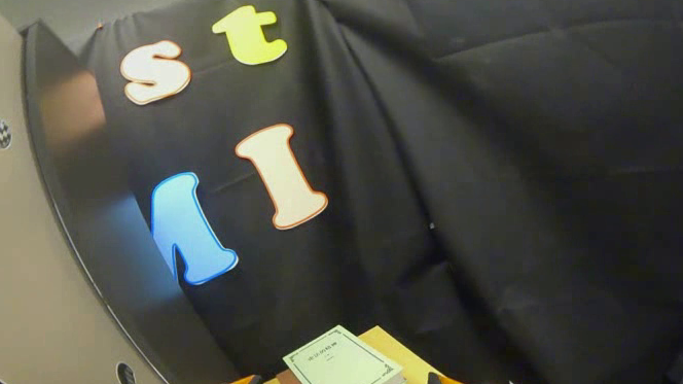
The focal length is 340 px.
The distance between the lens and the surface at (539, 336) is 59.5 centimeters.
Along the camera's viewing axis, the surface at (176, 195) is 69.9 centimeters out.
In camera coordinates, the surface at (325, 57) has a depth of 86.0 centimeters.
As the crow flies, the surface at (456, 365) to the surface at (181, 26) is 140.8 centimeters.
